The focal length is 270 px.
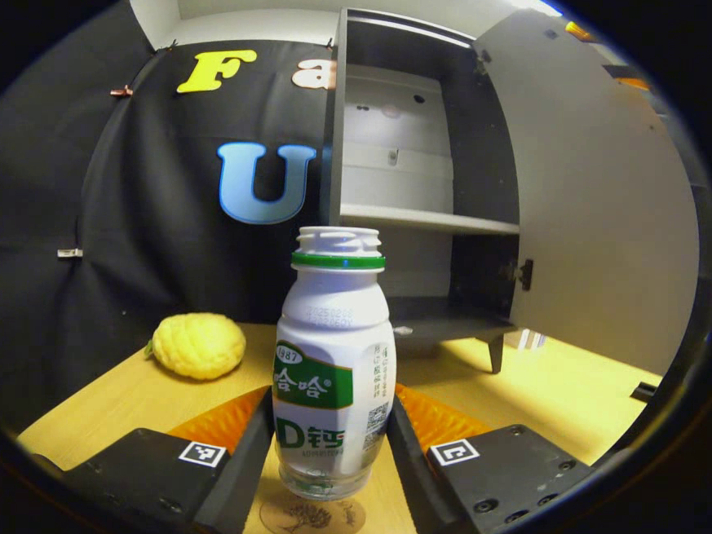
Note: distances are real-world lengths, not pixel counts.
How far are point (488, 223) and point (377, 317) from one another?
1.150ft

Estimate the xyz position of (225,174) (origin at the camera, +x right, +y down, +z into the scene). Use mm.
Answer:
(-394, -325, 685)

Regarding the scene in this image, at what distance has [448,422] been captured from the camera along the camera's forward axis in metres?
0.091

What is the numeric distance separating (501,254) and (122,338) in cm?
112.4

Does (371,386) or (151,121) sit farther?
(151,121)

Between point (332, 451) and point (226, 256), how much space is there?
0.736 metres

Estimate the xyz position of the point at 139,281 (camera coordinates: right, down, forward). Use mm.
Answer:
(-677, 55, 618)

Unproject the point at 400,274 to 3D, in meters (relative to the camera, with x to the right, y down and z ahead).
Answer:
(0.102, 0.019, 0.598)

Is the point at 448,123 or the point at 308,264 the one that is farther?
the point at 448,123

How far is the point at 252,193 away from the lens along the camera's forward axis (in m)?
0.717

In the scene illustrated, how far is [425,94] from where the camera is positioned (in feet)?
2.054

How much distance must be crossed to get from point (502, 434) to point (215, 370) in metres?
0.424

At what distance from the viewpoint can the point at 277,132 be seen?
719 millimetres

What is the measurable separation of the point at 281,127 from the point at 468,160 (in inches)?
23.13

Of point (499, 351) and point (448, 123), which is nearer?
point (499, 351)

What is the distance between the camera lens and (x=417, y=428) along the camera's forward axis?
90 millimetres

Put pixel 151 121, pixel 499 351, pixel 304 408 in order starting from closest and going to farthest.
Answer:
pixel 304 408 → pixel 499 351 → pixel 151 121

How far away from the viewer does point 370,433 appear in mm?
99

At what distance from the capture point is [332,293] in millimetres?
97

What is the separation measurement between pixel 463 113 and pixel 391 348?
27.74 inches

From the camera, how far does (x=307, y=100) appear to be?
2.413 feet

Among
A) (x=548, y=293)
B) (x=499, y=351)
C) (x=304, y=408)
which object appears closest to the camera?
(x=304, y=408)

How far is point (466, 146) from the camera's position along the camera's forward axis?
0.554 metres
